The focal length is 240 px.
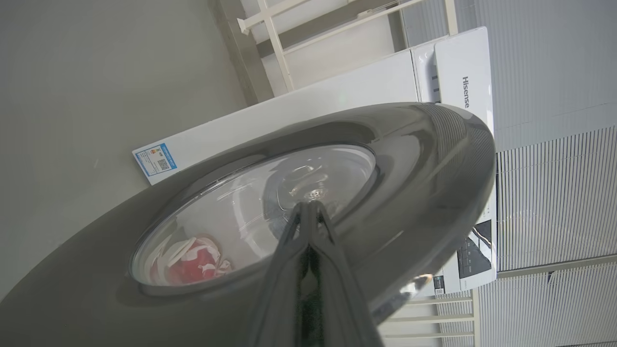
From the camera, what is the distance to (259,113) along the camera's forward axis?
37.4 centimetres

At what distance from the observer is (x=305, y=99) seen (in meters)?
0.36
